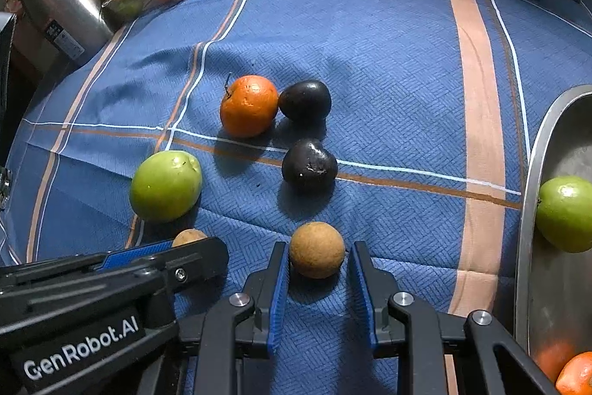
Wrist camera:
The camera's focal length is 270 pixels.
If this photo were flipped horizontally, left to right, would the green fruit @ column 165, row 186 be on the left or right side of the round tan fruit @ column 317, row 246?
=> right
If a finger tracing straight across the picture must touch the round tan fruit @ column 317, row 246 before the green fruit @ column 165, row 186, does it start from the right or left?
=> right
